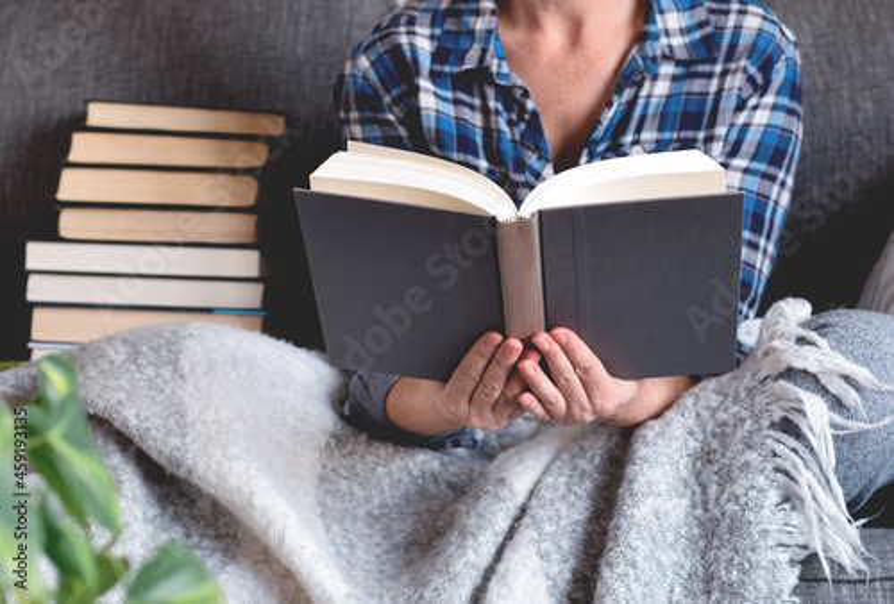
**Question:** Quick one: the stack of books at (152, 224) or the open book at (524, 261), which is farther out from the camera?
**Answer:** the stack of books

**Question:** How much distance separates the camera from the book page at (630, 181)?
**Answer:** ~92.9 cm

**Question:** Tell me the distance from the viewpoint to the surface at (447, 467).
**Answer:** ~112.2 cm

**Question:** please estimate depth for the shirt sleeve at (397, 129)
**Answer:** ~127.1 cm

